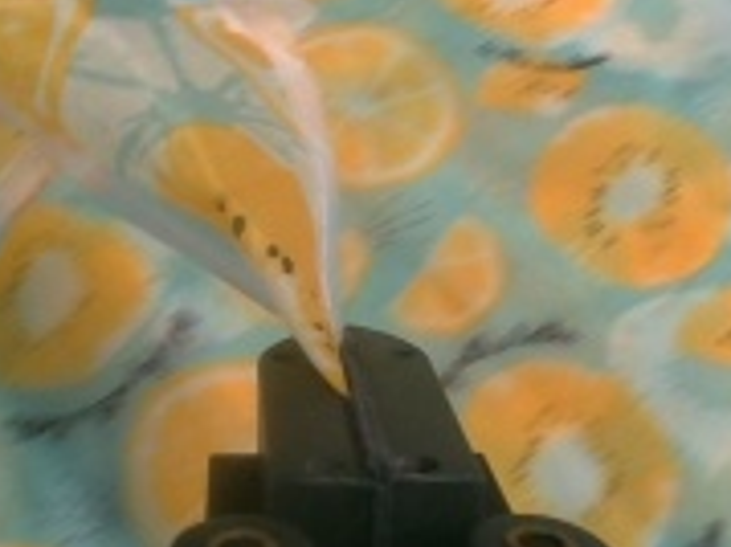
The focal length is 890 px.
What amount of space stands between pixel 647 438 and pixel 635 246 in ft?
0.154

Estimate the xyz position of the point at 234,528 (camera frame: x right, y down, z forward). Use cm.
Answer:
(-1.1, 2.1, 7.2)

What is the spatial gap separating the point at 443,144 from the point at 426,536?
15.7 cm

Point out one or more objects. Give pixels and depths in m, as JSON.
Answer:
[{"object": "bag", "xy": [696, 173], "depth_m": 0.227}]

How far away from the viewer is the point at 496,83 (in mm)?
236

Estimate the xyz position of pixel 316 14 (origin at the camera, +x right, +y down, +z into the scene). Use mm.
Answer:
(-14, -68, 242)

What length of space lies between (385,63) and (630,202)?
0.070m

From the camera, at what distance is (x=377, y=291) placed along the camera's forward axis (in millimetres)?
204

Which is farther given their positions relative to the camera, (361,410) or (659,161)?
(659,161)

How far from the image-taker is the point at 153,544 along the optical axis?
171 millimetres

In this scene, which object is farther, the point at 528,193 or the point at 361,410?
the point at 528,193

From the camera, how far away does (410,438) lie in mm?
87

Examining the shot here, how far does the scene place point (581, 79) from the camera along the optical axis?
9.39 inches

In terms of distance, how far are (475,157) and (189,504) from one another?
0.109m

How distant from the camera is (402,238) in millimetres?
211

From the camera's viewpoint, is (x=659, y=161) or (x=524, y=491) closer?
(x=524, y=491)

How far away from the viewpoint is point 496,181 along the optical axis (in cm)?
22.1

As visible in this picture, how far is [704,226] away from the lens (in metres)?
0.221
